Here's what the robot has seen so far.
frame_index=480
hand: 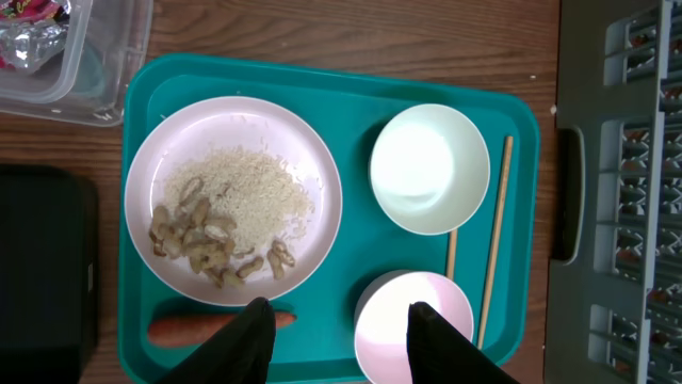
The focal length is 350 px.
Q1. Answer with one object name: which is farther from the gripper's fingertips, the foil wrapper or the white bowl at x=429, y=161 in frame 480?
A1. foil wrapper

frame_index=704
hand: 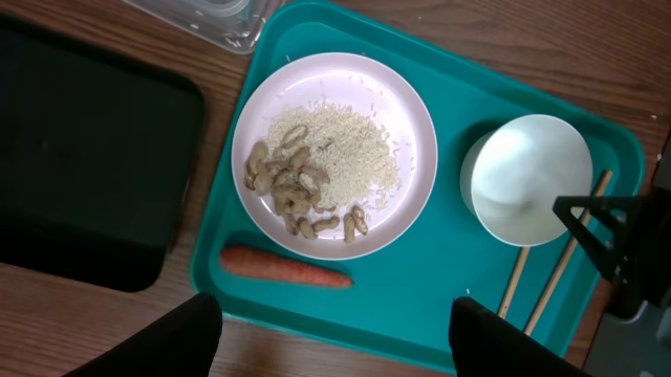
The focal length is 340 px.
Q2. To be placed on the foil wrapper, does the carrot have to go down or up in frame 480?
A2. up

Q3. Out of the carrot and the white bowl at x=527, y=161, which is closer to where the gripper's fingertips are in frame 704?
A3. carrot

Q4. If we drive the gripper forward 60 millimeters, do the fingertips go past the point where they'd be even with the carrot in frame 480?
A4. No.

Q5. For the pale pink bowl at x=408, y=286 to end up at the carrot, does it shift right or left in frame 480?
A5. left

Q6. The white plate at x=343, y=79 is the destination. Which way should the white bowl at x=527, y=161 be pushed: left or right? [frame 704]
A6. left

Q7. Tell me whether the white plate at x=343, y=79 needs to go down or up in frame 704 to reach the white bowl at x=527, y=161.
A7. down

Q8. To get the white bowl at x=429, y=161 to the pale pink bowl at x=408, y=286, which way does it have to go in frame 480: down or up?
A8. down

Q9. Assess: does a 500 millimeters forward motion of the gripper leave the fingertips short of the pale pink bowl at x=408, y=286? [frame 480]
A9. No.

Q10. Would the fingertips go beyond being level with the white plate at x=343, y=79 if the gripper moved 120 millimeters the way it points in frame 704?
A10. No.

